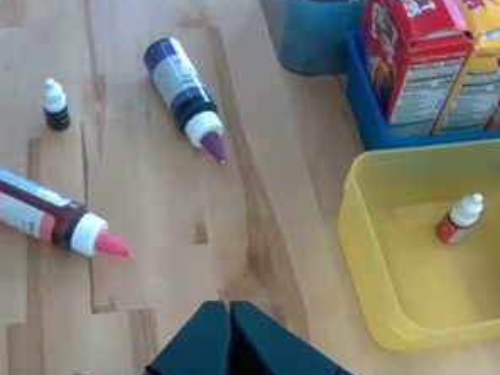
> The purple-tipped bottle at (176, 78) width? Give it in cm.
Roughly 3.3cm.
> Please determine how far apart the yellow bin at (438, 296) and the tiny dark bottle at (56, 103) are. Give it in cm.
Roughly 31.4cm.
